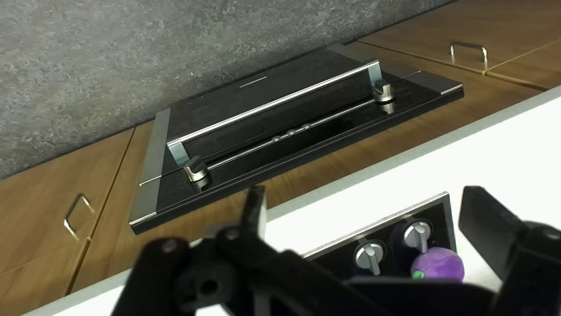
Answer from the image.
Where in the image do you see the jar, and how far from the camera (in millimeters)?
Not visible
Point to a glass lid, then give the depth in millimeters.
Can't see any glass lid
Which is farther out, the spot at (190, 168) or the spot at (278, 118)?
spot at (278, 118)
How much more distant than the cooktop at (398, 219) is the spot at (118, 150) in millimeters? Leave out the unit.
529
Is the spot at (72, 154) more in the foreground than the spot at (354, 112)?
No
